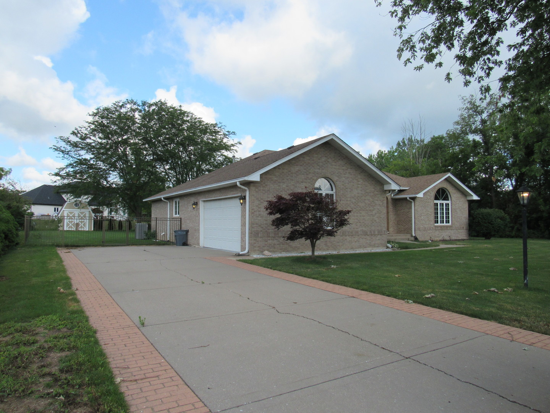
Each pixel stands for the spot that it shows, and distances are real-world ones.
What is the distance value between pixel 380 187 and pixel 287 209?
770cm

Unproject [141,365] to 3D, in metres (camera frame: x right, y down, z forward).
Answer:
(-1.51, 1.79, 4.03)

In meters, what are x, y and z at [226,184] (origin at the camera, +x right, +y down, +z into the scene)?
(-2.08, -0.94, 15.27)

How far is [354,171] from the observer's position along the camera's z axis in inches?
674

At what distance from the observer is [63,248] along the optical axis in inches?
677

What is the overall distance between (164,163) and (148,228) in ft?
45.6

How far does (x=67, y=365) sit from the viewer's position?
3.88 meters

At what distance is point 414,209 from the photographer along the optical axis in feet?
77.7

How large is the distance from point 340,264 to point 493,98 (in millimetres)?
6933

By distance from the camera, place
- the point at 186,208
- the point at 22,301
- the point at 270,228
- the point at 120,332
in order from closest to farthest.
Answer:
the point at 120,332, the point at 22,301, the point at 270,228, the point at 186,208

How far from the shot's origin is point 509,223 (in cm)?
2911

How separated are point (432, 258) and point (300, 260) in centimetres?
535

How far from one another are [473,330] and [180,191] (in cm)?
1766

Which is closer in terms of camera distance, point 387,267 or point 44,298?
point 44,298

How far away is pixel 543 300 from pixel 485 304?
133cm

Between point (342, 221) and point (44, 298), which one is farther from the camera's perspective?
point (342, 221)

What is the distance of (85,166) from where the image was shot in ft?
123

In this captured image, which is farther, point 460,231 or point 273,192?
point 460,231

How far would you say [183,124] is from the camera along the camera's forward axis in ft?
131

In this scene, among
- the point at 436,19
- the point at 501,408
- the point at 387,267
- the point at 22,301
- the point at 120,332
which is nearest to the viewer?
the point at 501,408

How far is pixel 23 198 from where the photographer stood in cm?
3278

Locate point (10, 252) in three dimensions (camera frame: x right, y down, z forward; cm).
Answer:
(-1056, 185, 1425)

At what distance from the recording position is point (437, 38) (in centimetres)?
856
